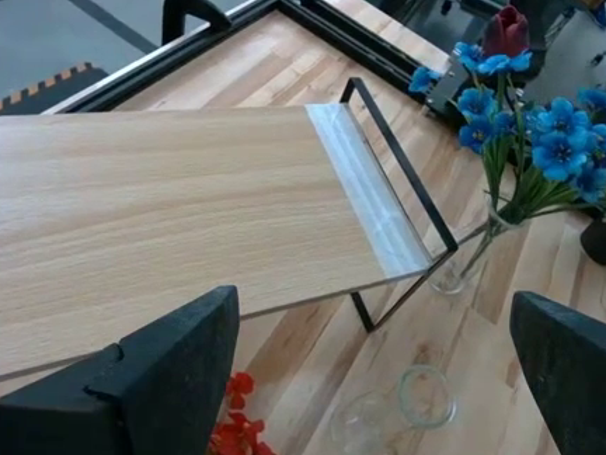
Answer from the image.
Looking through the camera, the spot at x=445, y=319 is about 20.7 inches away.
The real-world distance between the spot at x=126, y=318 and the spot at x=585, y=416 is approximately 10.6 inches.
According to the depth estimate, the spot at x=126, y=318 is 11.6 inches from the camera.
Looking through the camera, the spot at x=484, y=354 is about 20.2 inches away.
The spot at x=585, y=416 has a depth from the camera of 3.2 inches.
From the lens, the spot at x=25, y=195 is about 12.6 inches away.
